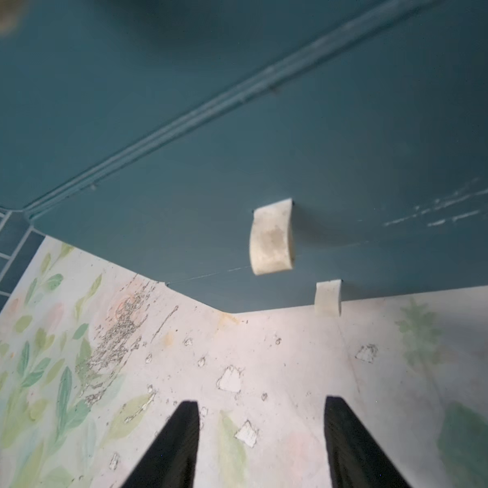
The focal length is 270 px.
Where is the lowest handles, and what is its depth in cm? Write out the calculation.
Location: (327, 297)
Edge pixels: (327, 315), (328, 281)
Apparent size = √((328 − 327)² + (315 − 281)²) = 34 px
True size ≈ 1.7 cm
Depth = focal length × true size ÷ apparent size = 270 × 1.7 ÷ 34 = 13.5 cm
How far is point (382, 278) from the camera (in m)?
0.143
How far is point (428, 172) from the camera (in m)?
0.075
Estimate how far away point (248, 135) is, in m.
0.067
